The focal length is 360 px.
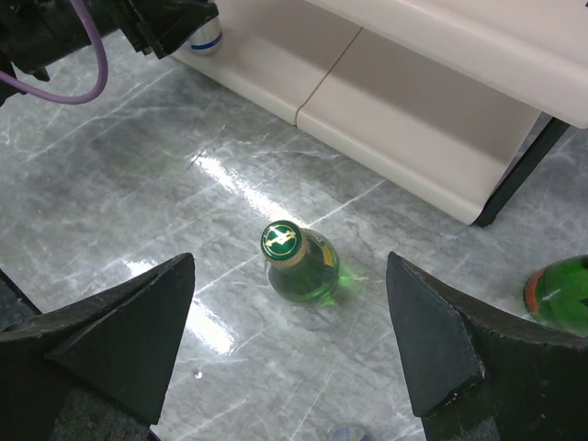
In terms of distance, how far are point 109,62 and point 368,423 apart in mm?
567

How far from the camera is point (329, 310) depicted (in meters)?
0.386

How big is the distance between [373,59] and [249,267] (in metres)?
0.288

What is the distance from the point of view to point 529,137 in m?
0.395

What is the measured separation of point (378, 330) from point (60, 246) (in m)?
0.393

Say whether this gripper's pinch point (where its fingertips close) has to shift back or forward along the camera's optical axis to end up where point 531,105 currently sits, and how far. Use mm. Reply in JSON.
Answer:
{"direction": "forward", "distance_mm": 51}

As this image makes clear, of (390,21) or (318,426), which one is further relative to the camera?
(318,426)

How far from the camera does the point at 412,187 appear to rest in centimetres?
39.7

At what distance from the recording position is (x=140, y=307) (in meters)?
0.100

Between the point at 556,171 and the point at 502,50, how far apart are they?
0.273 metres

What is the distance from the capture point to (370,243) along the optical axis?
1.312 feet

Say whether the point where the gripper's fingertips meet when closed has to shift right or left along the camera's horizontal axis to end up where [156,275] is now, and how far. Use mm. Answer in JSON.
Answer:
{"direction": "left", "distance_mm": 41}

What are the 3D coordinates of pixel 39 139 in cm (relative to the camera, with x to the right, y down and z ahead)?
(-36.0, -10.9, 49.1)

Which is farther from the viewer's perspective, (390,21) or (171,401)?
(171,401)

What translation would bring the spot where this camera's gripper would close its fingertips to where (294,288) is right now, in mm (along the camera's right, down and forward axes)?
(0, 37, 133)

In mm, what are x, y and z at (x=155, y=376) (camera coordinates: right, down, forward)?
(-45, 49, 110)

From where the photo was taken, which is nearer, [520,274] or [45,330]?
[45,330]

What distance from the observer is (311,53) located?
1.462 ft

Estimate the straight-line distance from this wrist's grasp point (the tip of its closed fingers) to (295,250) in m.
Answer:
0.068

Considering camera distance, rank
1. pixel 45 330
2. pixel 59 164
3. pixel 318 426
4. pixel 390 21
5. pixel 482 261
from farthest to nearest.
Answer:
1. pixel 59 164
2. pixel 482 261
3. pixel 318 426
4. pixel 390 21
5. pixel 45 330

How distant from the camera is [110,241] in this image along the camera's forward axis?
0.438m

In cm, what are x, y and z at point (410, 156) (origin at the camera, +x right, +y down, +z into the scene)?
(11.9, -6.7, 39.4)

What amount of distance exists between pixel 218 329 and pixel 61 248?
228 mm

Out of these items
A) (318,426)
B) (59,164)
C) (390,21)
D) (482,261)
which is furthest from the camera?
(59,164)

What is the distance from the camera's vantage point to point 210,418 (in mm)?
371

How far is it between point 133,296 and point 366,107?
1.221ft

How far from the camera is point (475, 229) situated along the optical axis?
15.38 inches
